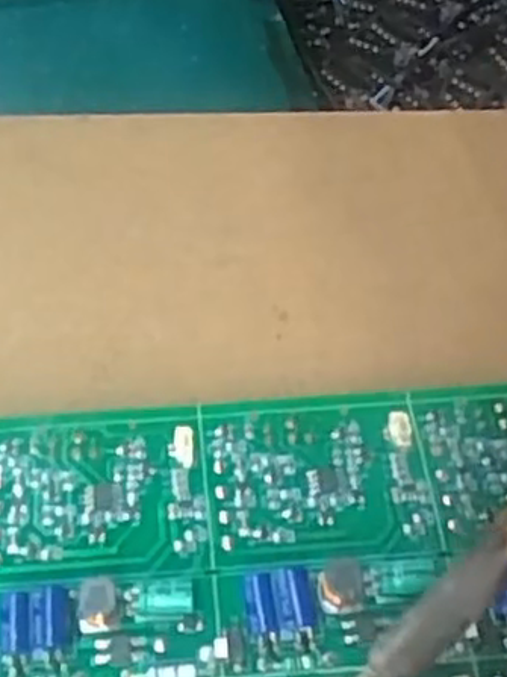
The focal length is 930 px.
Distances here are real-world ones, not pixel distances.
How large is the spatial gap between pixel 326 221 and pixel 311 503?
0.086 meters

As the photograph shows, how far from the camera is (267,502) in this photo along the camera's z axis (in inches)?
7.84

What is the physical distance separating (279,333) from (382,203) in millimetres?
52

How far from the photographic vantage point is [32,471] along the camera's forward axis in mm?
199

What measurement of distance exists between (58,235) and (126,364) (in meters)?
0.044

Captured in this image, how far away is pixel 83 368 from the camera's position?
22.7 cm

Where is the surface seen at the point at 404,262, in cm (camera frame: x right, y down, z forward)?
(3.9, -2.0, 24.9)

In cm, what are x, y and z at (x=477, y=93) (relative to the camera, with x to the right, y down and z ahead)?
(20.0, -21.9, 82.8)

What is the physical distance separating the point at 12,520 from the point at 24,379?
1.65 inches

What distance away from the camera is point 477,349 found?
235 millimetres

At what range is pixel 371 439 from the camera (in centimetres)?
20.7

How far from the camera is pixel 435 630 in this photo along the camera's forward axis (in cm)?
17.2

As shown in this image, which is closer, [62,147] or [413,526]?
[413,526]

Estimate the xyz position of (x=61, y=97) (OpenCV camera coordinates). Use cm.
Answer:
(-5.9, -7.3, 27.5)

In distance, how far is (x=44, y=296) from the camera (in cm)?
23.6

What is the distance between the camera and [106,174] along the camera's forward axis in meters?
0.258

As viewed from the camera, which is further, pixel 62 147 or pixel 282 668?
pixel 62 147

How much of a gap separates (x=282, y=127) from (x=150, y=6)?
0.234ft

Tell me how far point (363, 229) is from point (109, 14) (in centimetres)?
11.9

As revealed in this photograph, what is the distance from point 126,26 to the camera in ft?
0.968
